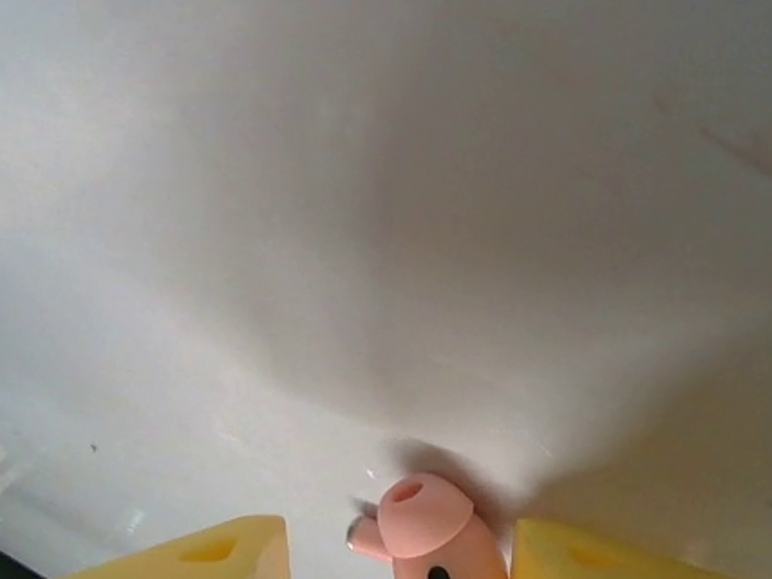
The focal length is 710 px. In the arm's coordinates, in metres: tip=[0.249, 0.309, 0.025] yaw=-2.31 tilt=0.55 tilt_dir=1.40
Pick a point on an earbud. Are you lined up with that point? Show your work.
Earbud: pixel (443, 556)
Spot straight below the gripper: (400, 549)
Error right in the image ≈ 0.006 m
Error up in the image ≈ 0.001 m
Image right, in the arm's axes = (cos(yaw), sin(yaw)) = (cos(-2.31), sin(-2.31)) = (-0.674, -0.739)
Image up, in the arm's axes = (-sin(yaw), cos(yaw)) = (0.739, -0.674)
Move = error right * image right + error up * image up = 0.006 * (-0.674, -0.739) + 0.001 * (0.739, -0.674) = (-0.003, -0.005) m
New position = tip + move = (0.249, 0.309) + (-0.003, -0.005) = (0.246, 0.304) m
Distance to move = sqrt((-0.003)^2 + (-0.005)^2) = 0.006 m
Lined up (within 0.02 m)? 0.006 < 0.02, so yes
